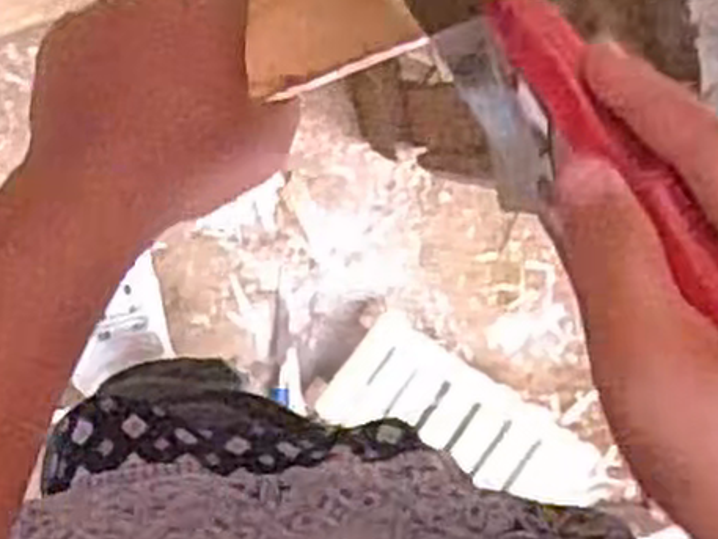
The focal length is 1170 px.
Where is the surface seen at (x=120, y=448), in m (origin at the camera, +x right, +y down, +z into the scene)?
(-0.103, 0.078, 0.504)

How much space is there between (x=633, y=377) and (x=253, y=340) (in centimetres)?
96.8

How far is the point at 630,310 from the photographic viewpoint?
327 mm

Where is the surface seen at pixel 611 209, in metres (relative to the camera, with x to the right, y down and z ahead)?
(0.065, -0.017, 0.337)

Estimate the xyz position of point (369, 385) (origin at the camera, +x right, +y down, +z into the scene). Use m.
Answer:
(0.005, 0.120, 1.271)

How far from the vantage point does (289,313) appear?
50.32 inches

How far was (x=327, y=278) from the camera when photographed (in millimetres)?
1280

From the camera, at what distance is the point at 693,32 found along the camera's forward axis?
2.004 ft

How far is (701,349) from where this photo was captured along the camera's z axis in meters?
0.32

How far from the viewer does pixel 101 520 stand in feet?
1.41

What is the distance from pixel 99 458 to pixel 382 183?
0.80m

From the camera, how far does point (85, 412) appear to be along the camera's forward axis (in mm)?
517

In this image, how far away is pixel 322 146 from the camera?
1.25m

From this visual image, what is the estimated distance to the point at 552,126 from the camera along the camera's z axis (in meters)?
0.37
